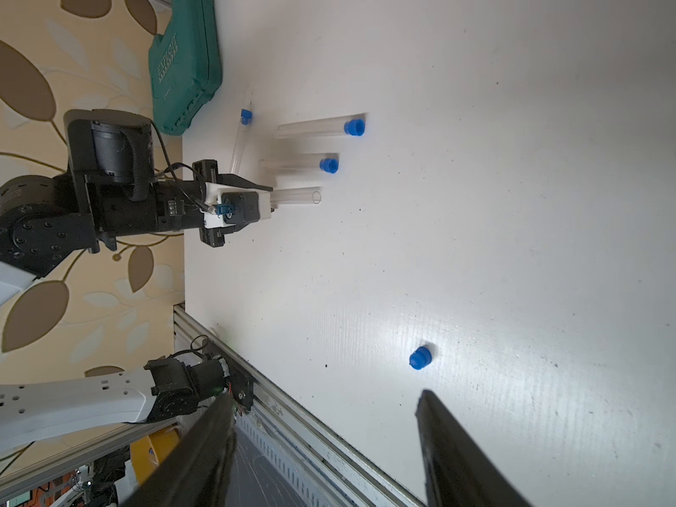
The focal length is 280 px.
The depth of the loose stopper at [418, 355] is 0.28 meters.
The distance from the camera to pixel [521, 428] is 0.24 meters.
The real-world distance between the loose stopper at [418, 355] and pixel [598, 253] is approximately 0.15 meters.
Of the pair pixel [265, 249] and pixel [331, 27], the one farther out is pixel [265, 249].
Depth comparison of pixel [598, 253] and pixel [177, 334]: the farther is pixel [177, 334].
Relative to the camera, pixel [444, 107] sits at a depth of 0.25 meters.
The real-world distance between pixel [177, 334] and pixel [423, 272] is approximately 0.73 meters.
